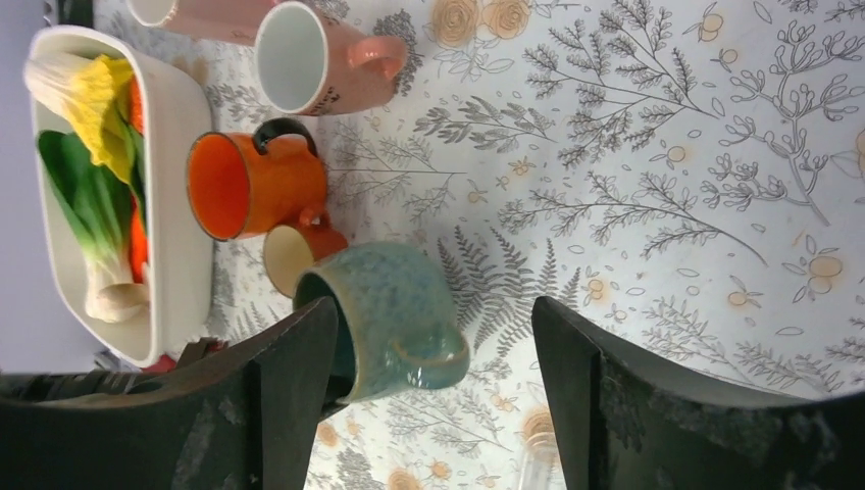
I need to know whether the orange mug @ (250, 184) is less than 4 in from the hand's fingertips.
no
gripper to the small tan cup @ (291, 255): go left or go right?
left
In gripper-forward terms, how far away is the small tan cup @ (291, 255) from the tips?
0.15 m
